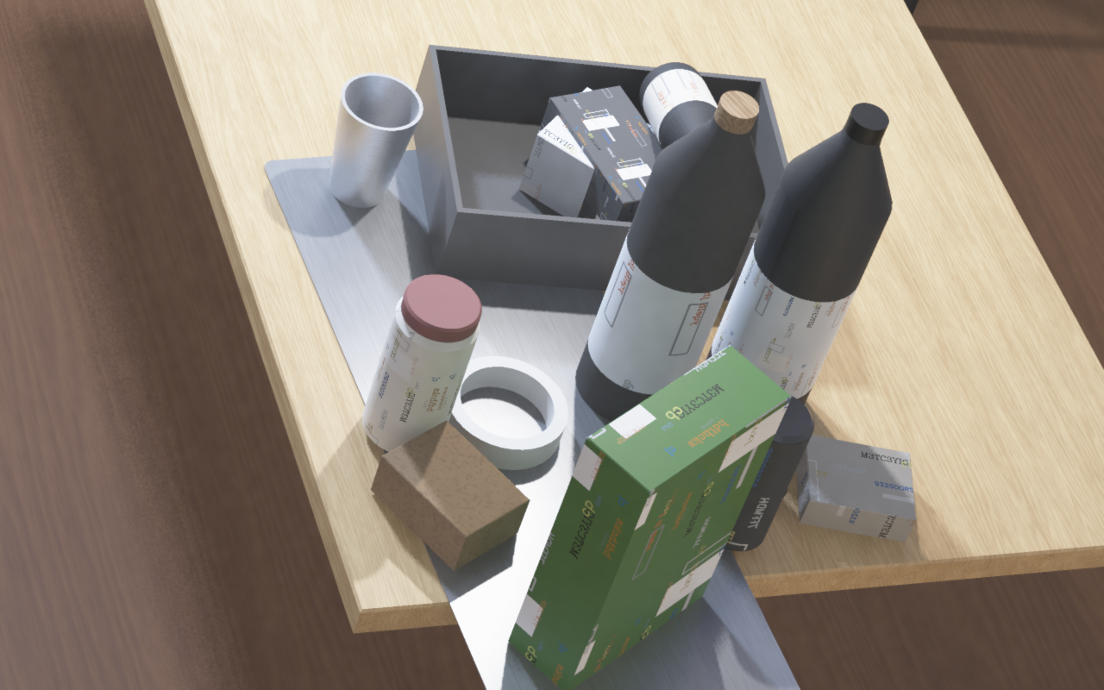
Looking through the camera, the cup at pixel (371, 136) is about 266 centimetres away.
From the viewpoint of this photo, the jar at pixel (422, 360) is 247 centimetres away.
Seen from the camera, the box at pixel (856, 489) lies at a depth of 261 centimetres.
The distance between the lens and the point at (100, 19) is 416 centimetres.
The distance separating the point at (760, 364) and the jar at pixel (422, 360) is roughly 30 centimetres.
